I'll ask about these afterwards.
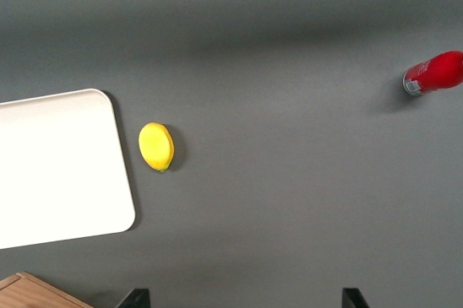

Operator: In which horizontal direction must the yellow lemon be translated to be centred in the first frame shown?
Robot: right
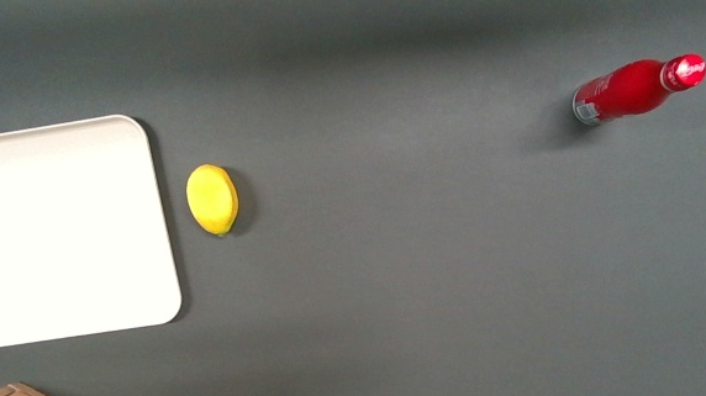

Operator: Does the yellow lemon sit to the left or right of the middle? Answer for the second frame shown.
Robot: left
